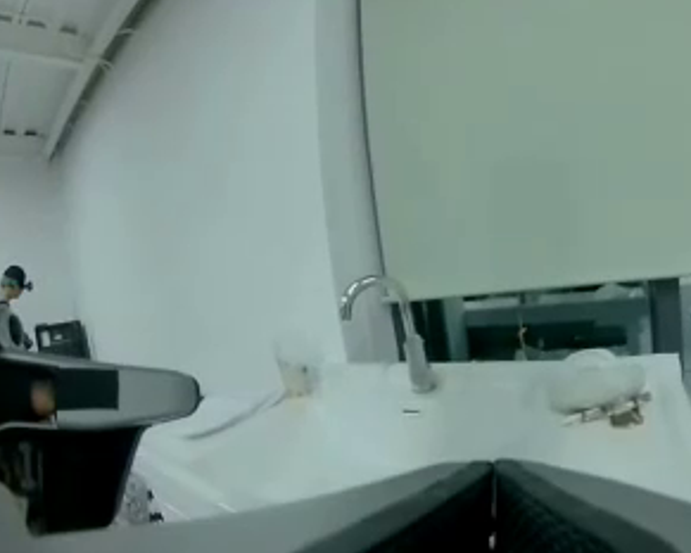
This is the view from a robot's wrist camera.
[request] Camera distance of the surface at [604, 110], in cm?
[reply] Approximately 60.8 cm
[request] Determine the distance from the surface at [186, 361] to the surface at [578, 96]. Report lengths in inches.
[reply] Approximately 66.3 in
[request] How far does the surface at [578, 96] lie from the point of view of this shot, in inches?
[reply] Approximately 25.4 in
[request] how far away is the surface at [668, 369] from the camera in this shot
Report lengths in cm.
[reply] Approximately 42.7 cm
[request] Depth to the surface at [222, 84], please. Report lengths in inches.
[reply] Approximately 48.5 in
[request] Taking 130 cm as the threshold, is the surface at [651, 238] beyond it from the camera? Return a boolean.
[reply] False
